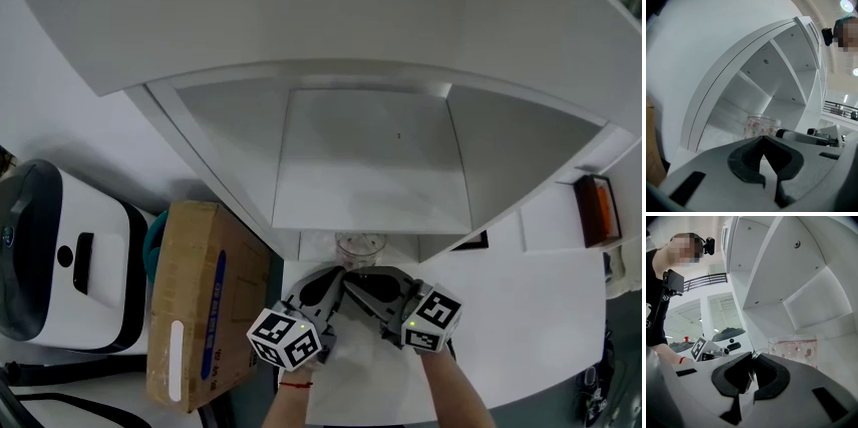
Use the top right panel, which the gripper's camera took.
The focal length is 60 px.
the spot at x=787, y=84 vs the spot at x=715, y=96 depth delta: 9.6 cm
the spot at x=728, y=109 vs the spot at x=747, y=50 depth delta: 23.7 cm
the spot at x=708, y=108 vs the spot at x=791, y=148 depth delta: 2.7 cm
viewer distance to the spot at x=809, y=137: 6.6 cm
Euclidean the spot at x=747, y=50–the spot at x=791, y=148: 14.1 cm
